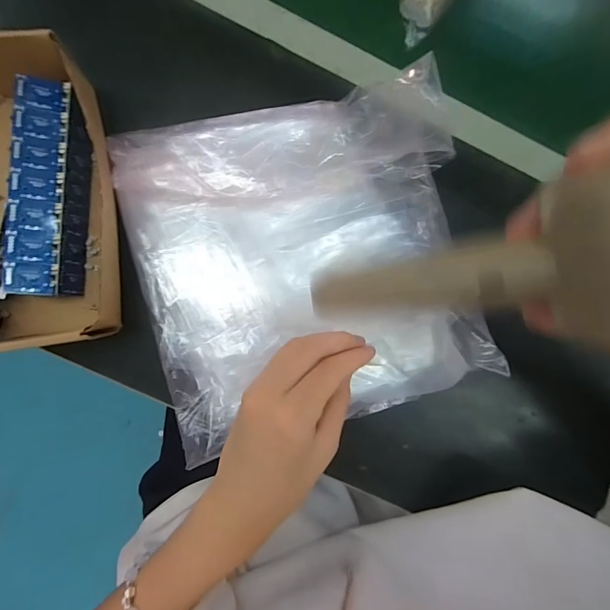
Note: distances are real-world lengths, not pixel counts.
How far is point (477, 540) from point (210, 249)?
0.283 meters

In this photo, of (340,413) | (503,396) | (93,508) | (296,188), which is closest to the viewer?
(340,413)

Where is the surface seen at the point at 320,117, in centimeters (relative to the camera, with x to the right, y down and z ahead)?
(1.2, -14.2, 27.3)

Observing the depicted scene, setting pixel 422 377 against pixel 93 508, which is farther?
pixel 93 508

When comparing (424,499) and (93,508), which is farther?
(93,508)

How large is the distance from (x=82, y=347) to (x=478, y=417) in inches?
23.39

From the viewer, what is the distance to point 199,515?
227 mm

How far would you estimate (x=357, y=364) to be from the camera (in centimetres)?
22.8

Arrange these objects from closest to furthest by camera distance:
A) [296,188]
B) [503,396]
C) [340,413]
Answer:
[340,413] → [296,188] → [503,396]

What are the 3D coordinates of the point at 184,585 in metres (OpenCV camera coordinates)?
(-0.075, 0.174, 0.224)

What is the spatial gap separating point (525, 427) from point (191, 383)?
0.925ft

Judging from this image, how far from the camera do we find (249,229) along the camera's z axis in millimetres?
281

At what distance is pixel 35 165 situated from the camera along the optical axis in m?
0.248

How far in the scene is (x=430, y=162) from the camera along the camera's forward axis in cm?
27.1

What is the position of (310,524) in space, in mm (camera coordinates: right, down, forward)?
(5, 196, 322)

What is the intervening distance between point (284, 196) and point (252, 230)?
35 millimetres

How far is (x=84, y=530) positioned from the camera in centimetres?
197.6

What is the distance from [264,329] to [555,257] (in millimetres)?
202

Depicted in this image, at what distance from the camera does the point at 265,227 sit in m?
0.280

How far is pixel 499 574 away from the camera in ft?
0.721

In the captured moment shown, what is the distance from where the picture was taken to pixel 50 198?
25.2cm

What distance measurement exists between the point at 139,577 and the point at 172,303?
0.185 metres

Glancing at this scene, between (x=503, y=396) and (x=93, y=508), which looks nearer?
(x=503, y=396)
